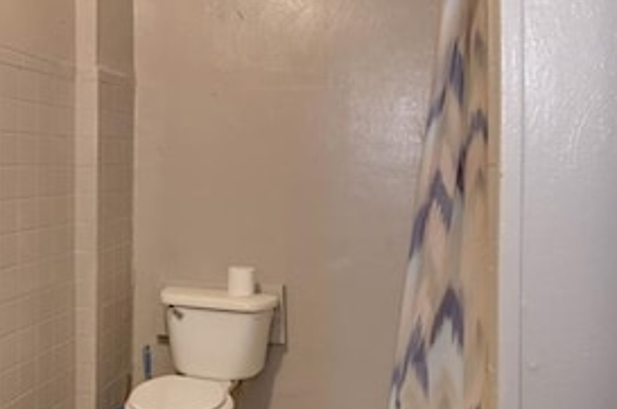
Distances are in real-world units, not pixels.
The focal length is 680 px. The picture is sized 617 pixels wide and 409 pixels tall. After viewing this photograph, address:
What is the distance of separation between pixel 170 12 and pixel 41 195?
3.22 ft

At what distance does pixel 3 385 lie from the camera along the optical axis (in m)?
2.07

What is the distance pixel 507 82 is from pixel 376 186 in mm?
1888

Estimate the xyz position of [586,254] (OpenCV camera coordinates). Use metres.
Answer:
(0.31, 0.05, 0.81)

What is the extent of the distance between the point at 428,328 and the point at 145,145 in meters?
1.43

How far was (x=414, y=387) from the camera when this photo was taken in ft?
6.65

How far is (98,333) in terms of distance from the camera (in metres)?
2.52

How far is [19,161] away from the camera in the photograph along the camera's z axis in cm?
210

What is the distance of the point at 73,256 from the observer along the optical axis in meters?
2.48

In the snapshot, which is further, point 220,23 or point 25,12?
point 220,23

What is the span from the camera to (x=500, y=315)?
0.82 m

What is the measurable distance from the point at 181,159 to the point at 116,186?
0.30 meters

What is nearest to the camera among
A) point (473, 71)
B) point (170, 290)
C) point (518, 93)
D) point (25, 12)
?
point (518, 93)

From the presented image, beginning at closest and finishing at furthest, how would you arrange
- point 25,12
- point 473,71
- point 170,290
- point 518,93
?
point 518,93 < point 473,71 < point 25,12 < point 170,290

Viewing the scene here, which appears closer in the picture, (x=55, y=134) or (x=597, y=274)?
(x=597, y=274)

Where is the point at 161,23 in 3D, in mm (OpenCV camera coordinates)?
(-619, -759, 2762)

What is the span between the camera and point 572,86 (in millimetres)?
797

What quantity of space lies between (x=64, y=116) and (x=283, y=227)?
0.95m

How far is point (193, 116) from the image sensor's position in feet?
9.10

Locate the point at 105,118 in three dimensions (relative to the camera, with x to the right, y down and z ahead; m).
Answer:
(-0.78, -0.33, 2.54)

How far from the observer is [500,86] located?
80 cm

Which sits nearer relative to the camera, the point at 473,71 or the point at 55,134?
the point at 473,71

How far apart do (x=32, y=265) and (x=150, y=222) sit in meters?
0.67
